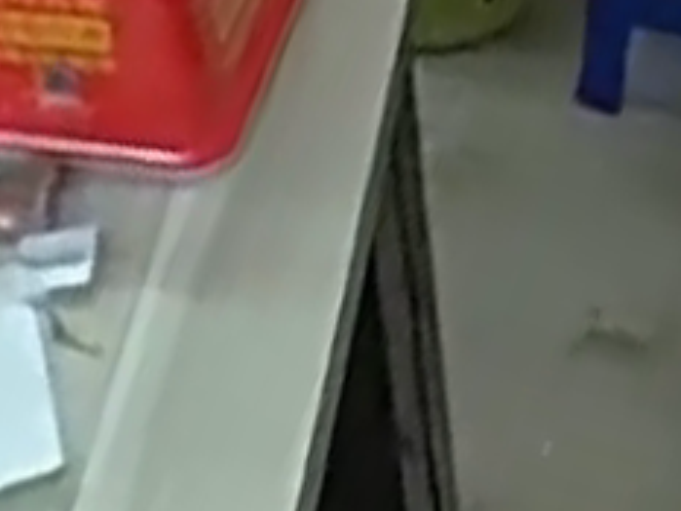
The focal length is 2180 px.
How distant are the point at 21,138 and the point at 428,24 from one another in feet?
3.277

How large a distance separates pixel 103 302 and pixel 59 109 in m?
0.075

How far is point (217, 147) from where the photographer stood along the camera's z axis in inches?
26.10

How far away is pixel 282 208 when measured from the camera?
67.4 cm

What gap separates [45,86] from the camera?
67.5 centimetres

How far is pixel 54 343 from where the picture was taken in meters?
0.628

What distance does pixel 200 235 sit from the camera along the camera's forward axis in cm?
64.7

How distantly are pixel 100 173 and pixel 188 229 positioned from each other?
38mm

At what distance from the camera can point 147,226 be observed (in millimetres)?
652

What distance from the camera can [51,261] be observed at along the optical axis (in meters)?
0.644

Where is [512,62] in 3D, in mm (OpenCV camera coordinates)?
(135, -150, 1704)

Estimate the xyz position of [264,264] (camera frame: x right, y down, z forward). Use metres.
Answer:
(-0.023, 0.003, 0.666)

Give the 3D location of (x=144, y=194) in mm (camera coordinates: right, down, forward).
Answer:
(-59, -19, 662)

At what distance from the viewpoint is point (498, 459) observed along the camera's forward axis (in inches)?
55.96

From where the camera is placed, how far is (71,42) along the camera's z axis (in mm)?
652
